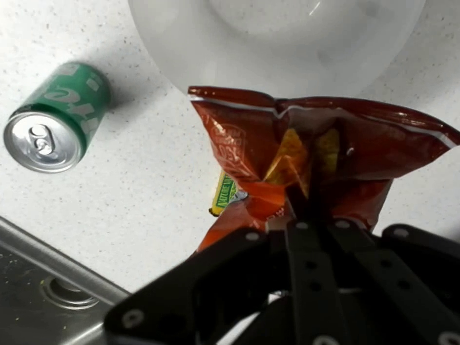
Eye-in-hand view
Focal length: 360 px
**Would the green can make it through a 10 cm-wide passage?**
yes

